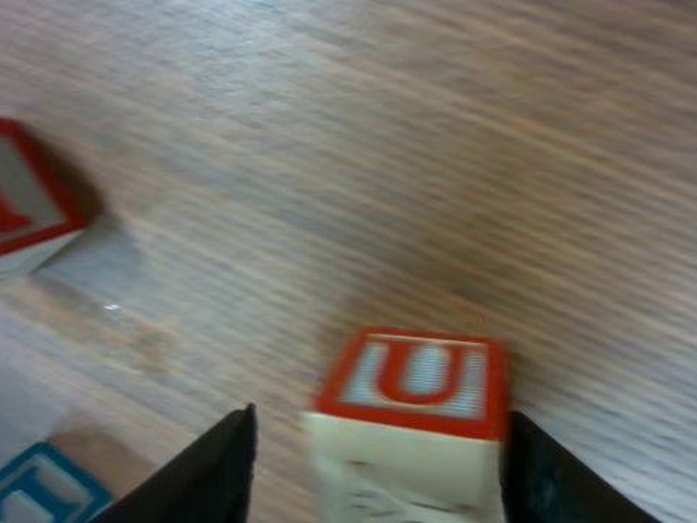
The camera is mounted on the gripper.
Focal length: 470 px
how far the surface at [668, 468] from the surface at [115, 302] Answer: 5.1in
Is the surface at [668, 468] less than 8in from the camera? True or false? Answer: True
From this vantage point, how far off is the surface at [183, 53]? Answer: 3.6in
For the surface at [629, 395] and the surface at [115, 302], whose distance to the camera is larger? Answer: The surface at [115, 302]
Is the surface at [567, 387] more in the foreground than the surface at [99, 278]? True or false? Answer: True
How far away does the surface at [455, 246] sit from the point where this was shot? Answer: 3.4in
